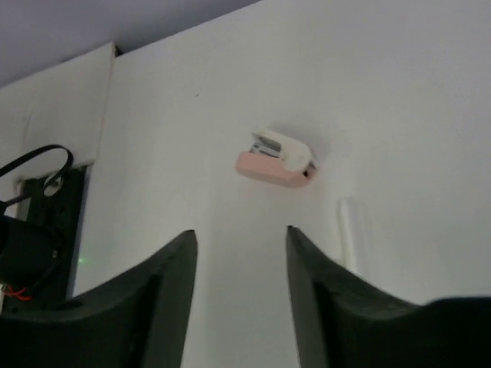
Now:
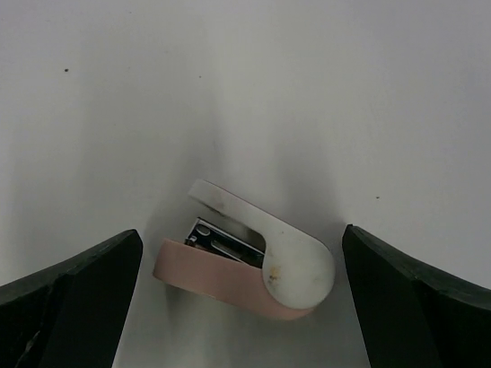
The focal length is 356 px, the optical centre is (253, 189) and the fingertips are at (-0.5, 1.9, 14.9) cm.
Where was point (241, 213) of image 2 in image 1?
[272, 136]
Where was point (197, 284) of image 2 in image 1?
[253, 167]
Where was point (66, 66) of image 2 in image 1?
[197, 93]
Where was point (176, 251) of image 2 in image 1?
[245, 155]
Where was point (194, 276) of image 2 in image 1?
[252, 164]
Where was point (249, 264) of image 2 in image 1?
[274, 157]
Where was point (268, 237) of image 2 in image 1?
[282, 143]
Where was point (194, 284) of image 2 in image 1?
[251, 167]
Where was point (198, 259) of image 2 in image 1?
[254, 157]
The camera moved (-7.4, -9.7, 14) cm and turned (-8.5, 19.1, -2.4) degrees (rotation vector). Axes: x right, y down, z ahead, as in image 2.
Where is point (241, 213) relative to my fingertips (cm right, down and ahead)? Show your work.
Same point in image 1: (272, 136)
Lens distortion: small
Corrected for the turn = (272, 136) rotated by (8.5, -19.1, 2.4) degrees = (153, 75)
Parallax in y = 75 - 213 = -138 px
Pixels from centre = 75 - 189 = -114 px
Depth = (focal length * move down - pixels from centre * move ahead) / parallax = (356 * (-9.7) - (-114) * 14) / (-138) = (-3453.2 - (-1596)) / (-138) = -1857.2 / (-138) = 13.5 cm
Right of the camera = (x - centre x) * depth / focal length = (241 - 253) * 13.5 / 356 = -0.5 cm
Down from the camera = (y - centre y) * depth / focal length = (213 - 189) * 13.5 / 356 = 0.9 cm
From the fingertips = (right, down, depth) - fingertips = (-0.5, 0.9, 13.5) - (-0.5, 1.9, 14.9) = (0.0, -1.0, -1.4) cm
If I closed now, would that point be between the fingertips? no
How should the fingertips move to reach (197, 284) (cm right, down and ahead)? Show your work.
Same point in image 1: (253, 167)
Lens distortion: small
Corrected for the turn = (253, 167) rotated by (8.5, -19.1, 2.4) degrees = (130, 107)
Parallax in y = 107 - 284 = -177 px
Pixels from centre = 107 - 189 = -82 px
Depth = (focal length * move down - pixels from centre * move ahead) / parallax = (356 * (-9.7) - (-82) * 14) / (-177) = (-3453.2 - (-1148)) / (-177) = -2305.2 / (-177) = 13.0 cm
Right of the camera = (x - centre x) * depth / focal length = (197 - 253) * 13.0 / 356 = -2.0 cm
Down from the camera = (y - centre y) * depth / focal length = (284 - 189) * 13.0 / 356 = 3.5 cm
From the fingertips = (right, down, depth) - fingertips = (-2.0, 3.5, 13.0) - (-0.5, 1.9, 14.9) = (-1.5, 1.6, -1.9) cm
If I closed now, would that point be between the fingertips? yes
